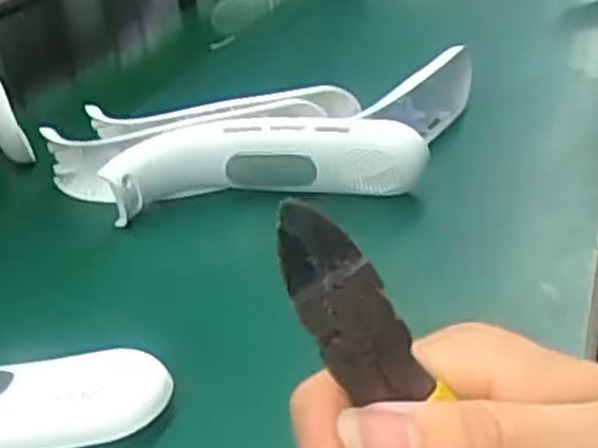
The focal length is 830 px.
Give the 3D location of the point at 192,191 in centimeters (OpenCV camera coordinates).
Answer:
(-7.2, -2.2, 56.5)

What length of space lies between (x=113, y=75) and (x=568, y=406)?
1.604 metres

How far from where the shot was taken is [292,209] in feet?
0.569

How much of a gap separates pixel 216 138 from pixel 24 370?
0.215m

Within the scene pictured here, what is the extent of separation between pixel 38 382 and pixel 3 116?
34.7 cm

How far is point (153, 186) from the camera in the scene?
0.557 metres

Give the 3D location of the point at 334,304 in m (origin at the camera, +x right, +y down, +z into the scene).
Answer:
(0.008, 0.017, 0.176)

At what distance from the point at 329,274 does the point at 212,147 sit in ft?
1.207

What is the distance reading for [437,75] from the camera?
23.22 inches

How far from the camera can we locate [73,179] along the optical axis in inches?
23.84

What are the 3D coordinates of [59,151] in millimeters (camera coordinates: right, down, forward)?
(-169, -51, 589)

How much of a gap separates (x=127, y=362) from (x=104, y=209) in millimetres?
213

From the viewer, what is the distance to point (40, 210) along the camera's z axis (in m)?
0.588

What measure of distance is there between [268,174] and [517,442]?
39.2 centimetres

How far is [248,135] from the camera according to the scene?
0.539 metres

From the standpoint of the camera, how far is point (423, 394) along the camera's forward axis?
18.5 cm

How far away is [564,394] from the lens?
18.4cm

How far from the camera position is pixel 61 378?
372 mm
